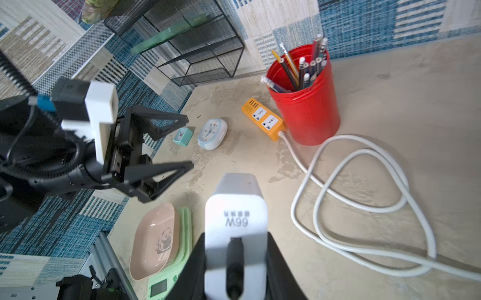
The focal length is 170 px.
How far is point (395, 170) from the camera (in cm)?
27.1
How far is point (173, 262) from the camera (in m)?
0.38
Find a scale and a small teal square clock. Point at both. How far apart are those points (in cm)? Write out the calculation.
Scale: pixel (162, 280), depth ≈ 38.9 cm
Small teal square clock: pixel (183, 136), depth ≈ 63.1 cm
Offset in the image plane ≈ 32.7 cm
Depth offset = 63.1 - 38.9 = 24.2 cm
Distance = √(offset in the image plane² + depth offset²) = √(32.7² + 24.2²) = 40.7 cm
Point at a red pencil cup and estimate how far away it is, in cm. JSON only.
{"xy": [308, 107], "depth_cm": 28.5}
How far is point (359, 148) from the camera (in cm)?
31.9
